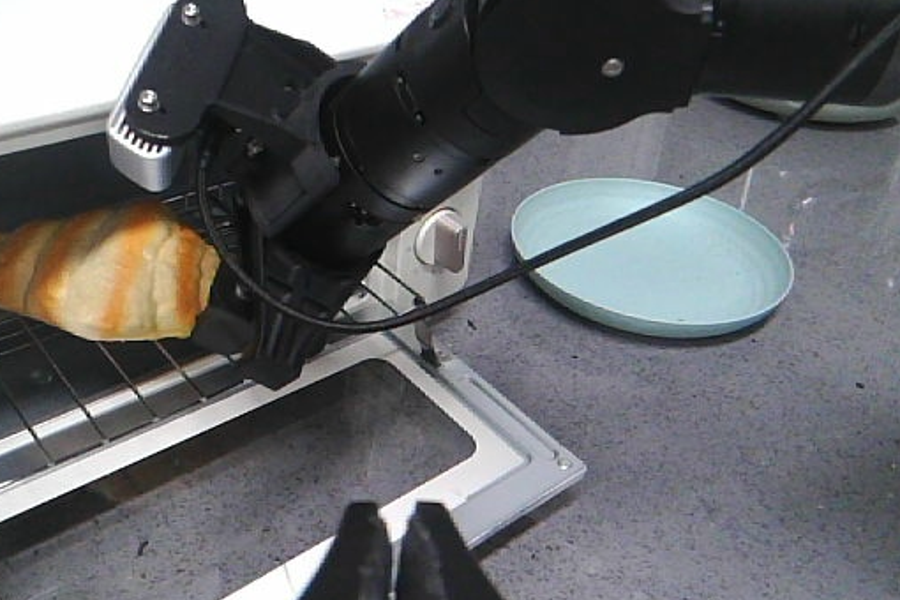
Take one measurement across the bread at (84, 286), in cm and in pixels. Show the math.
Actual size ≈ 6.0 cm
Endpoints: (79, 214), (89, 337)
Apparent size = √((89 - 79)² + (337 - 214)²) = 123 px
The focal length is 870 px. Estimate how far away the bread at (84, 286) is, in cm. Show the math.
Depth = focal length × actual size / apparent size = 870 × 6.0 / 123 = 42.4 cm
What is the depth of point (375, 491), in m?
0.451
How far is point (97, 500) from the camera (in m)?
0.433
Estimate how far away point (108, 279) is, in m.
0.391
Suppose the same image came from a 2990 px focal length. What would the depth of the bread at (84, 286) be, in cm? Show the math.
Depth = focal length × actual size / apparent size = 2990 × 6.0 / 123 = 145.9 cm
